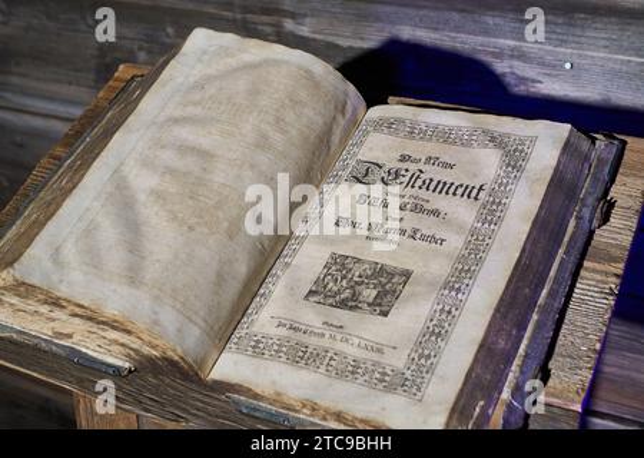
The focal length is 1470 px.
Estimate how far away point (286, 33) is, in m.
1.835
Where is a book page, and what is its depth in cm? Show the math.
Position in the image: (397, 269)
Edges: (291, 404), (514, 120)
Apparent size = √((514 − 291)² + (404 − 120)²) = 361 px
Real size ≈ 33.0 cm
Distance from the camera = focal length × real size / apparent size = 1470 × 33.0 / 361 = 134.4 cm
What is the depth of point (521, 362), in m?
1.277
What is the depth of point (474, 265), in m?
1.329
